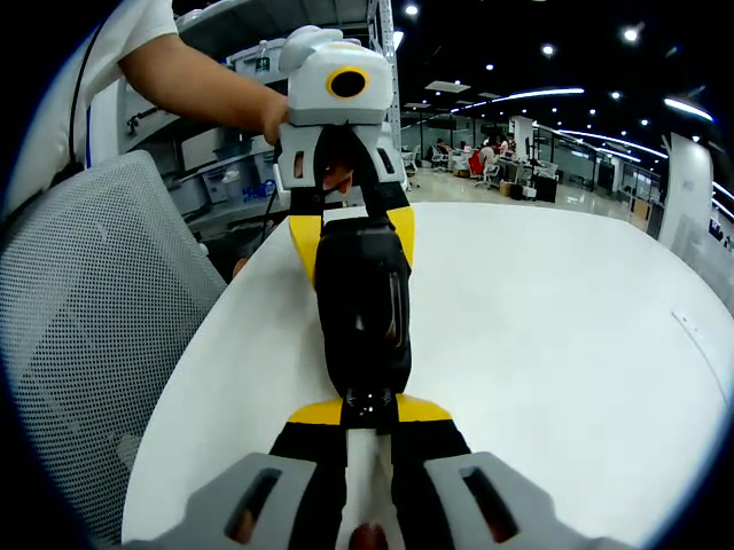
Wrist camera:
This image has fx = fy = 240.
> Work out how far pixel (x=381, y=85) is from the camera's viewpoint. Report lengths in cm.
12.6
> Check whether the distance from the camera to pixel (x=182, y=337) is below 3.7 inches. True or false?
False.
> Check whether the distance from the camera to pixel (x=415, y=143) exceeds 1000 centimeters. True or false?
False.
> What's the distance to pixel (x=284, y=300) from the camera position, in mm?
214
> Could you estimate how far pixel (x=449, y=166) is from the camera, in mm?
4959
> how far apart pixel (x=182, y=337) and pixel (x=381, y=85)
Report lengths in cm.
26.8
